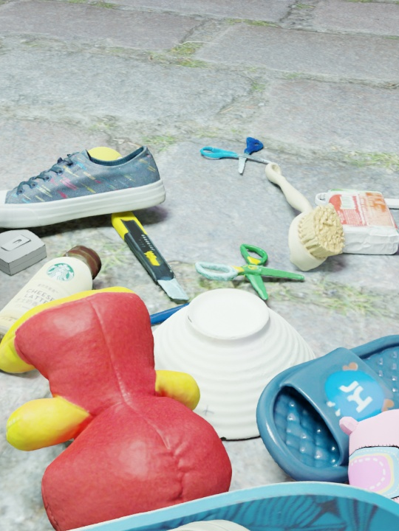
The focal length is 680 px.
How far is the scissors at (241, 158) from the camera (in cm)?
104.8
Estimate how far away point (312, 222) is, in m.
0.843
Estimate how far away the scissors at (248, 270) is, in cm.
76.4
